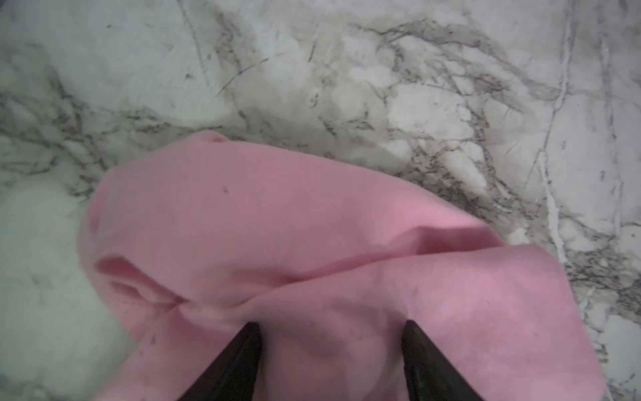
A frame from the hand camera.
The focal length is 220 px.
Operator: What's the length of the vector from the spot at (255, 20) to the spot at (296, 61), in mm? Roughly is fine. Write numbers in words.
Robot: Thirty-six millimetres
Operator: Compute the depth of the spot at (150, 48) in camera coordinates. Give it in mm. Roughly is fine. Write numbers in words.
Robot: One hundred thirty-seven millimetres
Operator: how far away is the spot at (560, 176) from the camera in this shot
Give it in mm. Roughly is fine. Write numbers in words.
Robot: One hundred fifty-three millimetres
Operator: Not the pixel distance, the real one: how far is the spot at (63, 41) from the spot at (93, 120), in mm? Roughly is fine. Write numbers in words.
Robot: Forty-eight millimetres
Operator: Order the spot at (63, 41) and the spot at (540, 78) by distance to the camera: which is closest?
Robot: The spot at (63, 41)
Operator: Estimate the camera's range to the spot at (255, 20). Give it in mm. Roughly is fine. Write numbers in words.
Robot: One hundred forty-three millimetres
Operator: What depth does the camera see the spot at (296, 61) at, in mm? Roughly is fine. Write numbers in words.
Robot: One hundred forty-four millimetres
